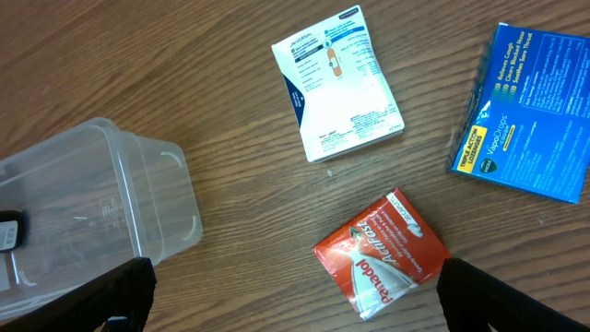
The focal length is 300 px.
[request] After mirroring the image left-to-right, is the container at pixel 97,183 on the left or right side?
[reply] right
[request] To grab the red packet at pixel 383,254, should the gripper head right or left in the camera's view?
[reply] right
